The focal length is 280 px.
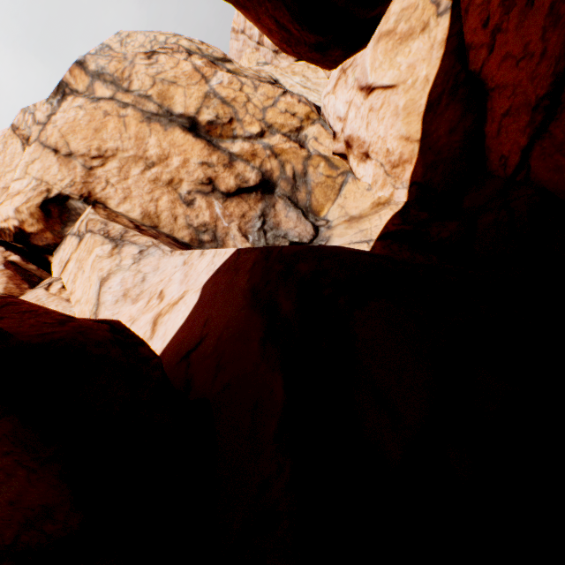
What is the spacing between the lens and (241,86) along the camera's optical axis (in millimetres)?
16734

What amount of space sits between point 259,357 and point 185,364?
1.66 metres

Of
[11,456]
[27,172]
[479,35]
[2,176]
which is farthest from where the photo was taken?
[2,176]

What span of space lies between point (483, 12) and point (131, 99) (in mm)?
16374

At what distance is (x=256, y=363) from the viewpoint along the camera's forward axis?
3828 mm

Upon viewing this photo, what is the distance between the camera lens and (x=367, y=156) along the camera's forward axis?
14.2 metres

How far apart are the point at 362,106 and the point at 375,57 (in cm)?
194

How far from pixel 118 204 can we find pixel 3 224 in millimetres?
6012

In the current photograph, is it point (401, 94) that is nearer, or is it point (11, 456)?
point (11, 456)

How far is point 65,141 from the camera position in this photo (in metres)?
14.8

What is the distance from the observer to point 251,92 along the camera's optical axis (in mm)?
16703

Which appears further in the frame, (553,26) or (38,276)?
(38,276)

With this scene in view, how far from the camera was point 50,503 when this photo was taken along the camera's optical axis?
2271mm

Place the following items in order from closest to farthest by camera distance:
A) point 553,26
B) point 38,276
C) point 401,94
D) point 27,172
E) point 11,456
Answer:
point 11,456
point 553,26
point 401,94
point 38,276
point 27,172

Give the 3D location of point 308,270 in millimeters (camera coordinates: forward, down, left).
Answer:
(4398, -186, -405)

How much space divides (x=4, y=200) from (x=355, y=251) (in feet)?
57.9

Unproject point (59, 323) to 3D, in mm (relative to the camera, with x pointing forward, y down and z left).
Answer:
(2756, 400, 2175)

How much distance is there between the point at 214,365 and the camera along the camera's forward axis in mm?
4305

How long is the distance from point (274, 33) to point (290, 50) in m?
0.46

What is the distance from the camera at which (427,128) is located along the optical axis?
464 inches

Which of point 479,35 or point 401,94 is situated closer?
point 479,35

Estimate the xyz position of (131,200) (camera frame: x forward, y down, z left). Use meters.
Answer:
(14.35, -4.15, 7.69)

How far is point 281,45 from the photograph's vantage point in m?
5.61
